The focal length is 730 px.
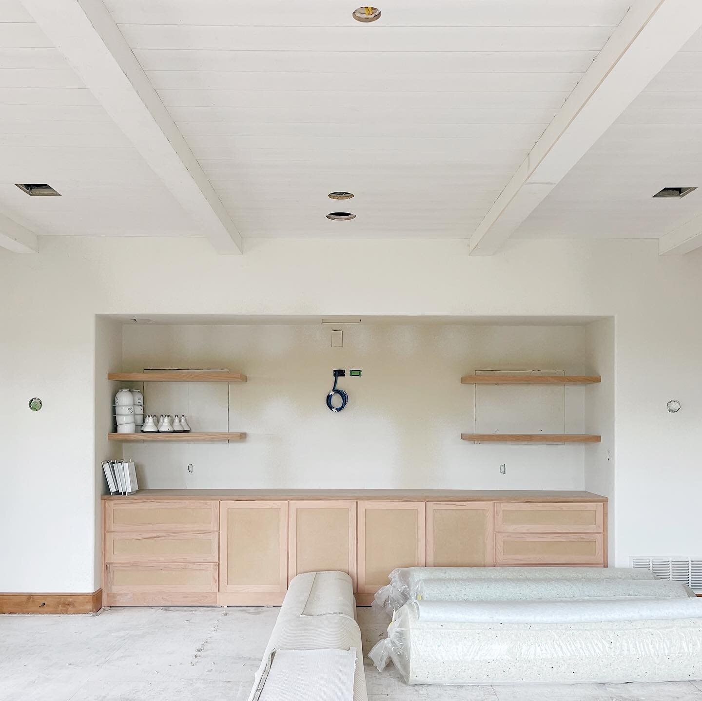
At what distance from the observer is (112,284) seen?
5250 mm

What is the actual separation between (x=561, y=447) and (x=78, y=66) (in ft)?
15.6

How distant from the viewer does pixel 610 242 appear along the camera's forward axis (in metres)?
5.27

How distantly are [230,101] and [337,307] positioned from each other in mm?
2508

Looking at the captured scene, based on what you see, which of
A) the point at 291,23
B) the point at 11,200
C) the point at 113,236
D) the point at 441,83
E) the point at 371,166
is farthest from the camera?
the point at 113,236

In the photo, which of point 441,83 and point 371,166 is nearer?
point 441,83

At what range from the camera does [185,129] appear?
317 cm

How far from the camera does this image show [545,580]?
467 cm

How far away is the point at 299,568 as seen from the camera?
5367 mm

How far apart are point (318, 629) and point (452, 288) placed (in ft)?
8.33

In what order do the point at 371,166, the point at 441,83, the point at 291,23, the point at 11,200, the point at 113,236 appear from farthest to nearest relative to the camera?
the point at 113,236
the point at 11,200
the point at 371,166
the point at 441,83
the point at 291,23

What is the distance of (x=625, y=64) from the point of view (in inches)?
91.0

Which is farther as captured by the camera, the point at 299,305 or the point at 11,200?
the point at 299,305

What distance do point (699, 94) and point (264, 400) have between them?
4.00 m

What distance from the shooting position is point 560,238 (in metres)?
5.25

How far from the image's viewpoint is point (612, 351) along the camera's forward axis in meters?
5.29

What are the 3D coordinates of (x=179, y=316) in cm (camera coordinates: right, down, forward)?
(-128, -25, 542)

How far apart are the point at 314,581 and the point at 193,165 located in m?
2.90

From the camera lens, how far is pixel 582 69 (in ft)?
8.46

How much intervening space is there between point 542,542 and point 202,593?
252 centimetres

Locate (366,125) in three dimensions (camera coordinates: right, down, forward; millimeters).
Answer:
(68, -963, 3111)

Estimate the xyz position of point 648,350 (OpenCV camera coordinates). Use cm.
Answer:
(215, 0, 524)

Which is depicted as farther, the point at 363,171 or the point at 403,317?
the point at 403,317
